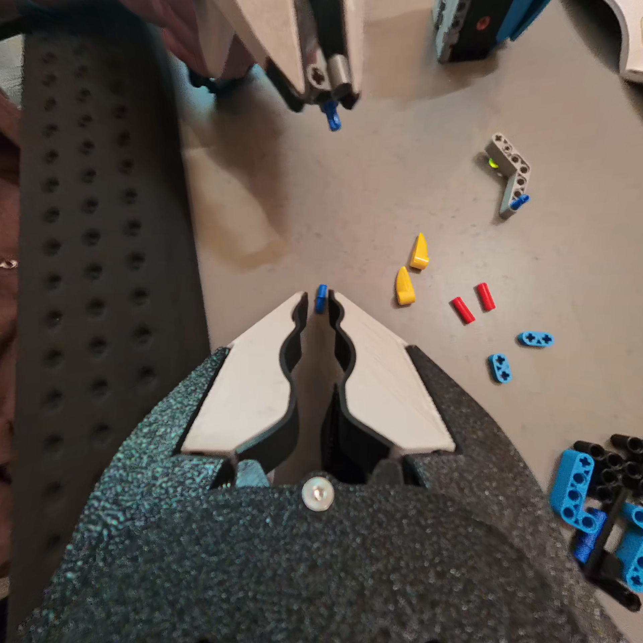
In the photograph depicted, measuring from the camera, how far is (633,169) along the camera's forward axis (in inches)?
6.39

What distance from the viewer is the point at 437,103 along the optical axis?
183 millimetres

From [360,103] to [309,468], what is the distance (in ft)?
0.770

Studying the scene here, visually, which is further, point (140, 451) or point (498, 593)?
point (140, 451)

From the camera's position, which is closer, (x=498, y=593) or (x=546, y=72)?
(x=498, y=593)

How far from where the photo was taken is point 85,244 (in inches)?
6.04

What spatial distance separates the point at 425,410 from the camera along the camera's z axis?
7.2cm

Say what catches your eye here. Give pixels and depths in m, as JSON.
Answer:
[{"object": "grey angled beam", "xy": [509, 177], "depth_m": 0.163}, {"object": "short blue pin", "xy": [320, 298], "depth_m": 0.156}, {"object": "black perforated mat", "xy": [97, 243], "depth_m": 0.153}]

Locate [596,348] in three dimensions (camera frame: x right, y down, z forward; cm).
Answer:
(14.5, 1.4, 14.2)

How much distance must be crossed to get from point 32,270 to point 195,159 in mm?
117

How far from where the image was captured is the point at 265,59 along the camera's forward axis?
0.086 metres

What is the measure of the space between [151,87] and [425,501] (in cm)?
26.6

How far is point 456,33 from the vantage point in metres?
0.173

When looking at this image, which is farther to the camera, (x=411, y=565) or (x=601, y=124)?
(x=601, y=124)

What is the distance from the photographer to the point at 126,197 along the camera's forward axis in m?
0.160

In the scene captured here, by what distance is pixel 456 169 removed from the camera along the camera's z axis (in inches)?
6.74

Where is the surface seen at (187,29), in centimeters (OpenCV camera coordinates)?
(-7.2, -15.6, 14.5)

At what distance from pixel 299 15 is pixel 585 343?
204mm
